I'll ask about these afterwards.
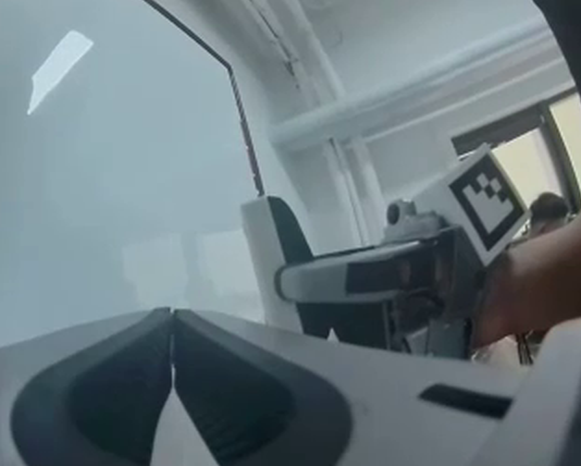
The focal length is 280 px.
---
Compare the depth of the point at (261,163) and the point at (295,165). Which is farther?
The point at (295,165)

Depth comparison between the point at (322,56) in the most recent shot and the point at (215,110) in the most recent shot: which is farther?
The point at (322,56) in the most recent shot

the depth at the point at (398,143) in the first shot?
7.1 ft

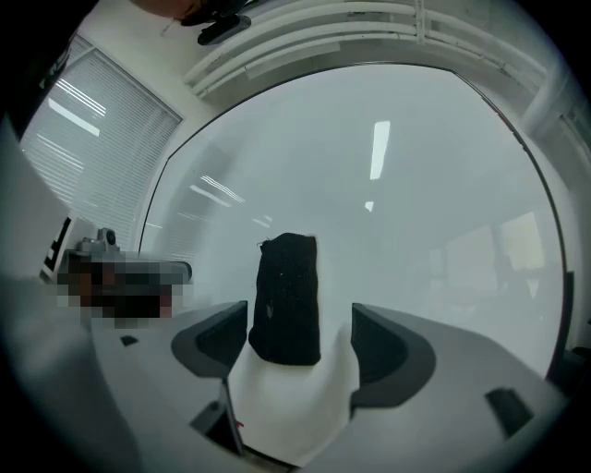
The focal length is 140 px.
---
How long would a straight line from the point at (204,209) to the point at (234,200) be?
0.3 ft

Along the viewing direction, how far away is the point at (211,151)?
1.0 ft

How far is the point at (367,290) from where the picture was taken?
0.4 ft

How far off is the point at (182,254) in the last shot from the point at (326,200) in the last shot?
1.0 ft

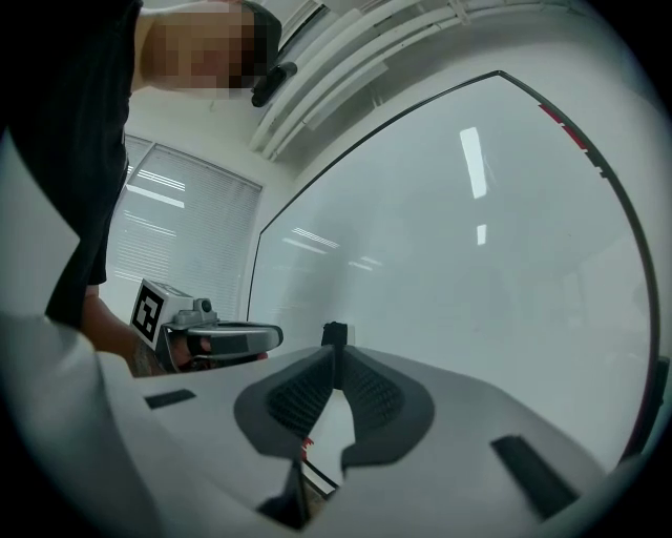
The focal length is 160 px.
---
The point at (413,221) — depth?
0.8 ft

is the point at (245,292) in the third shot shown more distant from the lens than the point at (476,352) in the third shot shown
Yes

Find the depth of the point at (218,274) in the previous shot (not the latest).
0.6 ft

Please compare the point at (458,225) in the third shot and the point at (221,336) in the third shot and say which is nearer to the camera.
The point at (221,336) in the third shot

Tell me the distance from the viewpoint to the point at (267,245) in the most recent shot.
2.5 ft

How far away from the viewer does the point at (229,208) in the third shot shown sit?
3.7 ft

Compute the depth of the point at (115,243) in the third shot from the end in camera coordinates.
0.7 ft

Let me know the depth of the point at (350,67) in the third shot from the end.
6.7 ft

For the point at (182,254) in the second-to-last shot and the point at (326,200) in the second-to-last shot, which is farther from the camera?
The point at (182,254) in the second-to-last shot

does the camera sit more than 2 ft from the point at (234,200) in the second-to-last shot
No

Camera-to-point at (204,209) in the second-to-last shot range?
0.8 ft

